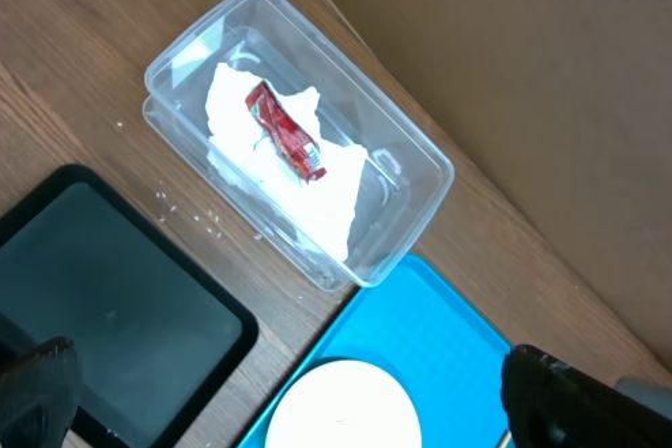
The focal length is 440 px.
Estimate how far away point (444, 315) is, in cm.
58.5
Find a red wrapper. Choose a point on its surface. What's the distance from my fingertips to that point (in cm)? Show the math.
Where the fingertips would meet: at (290, 361), depth ≈ 9.5 cm
Red wrapper: at (297, 147), depth ≈ 52.9 cm
Forward = object depth − fingertip depth = 52.9 − 9.5 = 43.4 cm
Right of the fingertips ≈ 0.4 cm
Down from the fingertips ≈ -10.2 cm
Straight-line distance = √(forward² + right² + down²) = √(43.4² + 0.4² + (-10.2)²) = 44.6 cm
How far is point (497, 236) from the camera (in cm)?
64.3
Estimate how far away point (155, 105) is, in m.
0.470
